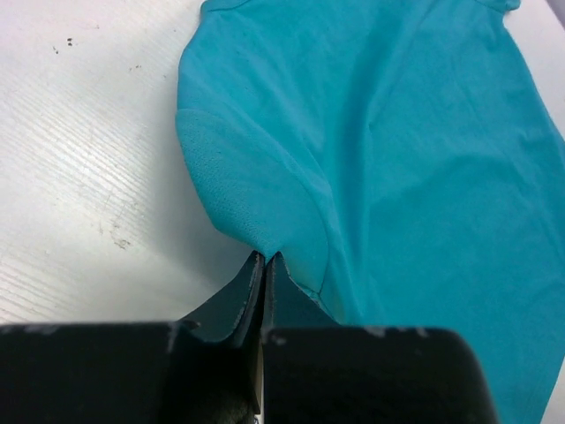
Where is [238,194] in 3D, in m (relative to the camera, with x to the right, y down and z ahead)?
(-0.023, -0.012, 0.194)

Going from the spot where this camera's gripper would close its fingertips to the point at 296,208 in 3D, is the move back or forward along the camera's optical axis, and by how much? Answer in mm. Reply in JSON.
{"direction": "forward", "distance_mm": 75}

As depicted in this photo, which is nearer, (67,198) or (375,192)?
(67,198)

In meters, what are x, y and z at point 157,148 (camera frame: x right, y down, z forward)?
(-0.086, -0.047, 0.243)

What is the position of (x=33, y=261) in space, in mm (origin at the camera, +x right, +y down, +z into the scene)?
(-150, 28, 208)

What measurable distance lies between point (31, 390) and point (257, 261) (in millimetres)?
97

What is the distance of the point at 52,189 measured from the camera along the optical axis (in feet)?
0.704

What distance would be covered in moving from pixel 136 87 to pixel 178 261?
0.408ft

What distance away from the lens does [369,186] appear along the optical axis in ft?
1.018

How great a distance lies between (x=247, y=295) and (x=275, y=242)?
0.101 metres

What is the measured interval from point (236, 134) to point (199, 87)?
4.8 centimetres

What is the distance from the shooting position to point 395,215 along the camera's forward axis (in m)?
0.329

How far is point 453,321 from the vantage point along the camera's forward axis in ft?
1.186

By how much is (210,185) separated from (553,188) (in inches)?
18.88

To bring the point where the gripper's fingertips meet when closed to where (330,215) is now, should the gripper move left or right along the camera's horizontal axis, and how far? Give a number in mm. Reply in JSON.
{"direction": "right", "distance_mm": 43}

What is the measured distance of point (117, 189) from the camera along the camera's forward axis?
23.1 cm

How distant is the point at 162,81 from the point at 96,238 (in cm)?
11.8

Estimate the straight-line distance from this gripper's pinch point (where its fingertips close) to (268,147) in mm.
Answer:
104

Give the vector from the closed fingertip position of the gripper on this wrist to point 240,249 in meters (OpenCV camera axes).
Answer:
(-0.026, 0.009, 0.117)

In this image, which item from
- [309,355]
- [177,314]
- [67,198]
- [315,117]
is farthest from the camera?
[315,117]

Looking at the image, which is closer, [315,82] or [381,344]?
[381,344]

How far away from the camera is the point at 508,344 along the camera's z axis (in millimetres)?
402

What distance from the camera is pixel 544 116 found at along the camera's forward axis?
0.445 m

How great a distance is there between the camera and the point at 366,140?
1.012 feet

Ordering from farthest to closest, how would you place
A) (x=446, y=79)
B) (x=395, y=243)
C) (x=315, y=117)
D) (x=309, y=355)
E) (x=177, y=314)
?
(x=446, y=79), (x=395, y=243), (x=315, y=117), (x=177, y=314), (x=309, y=355)

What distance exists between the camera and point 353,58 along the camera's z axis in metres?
0.317

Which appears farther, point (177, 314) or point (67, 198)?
point (177, 314)
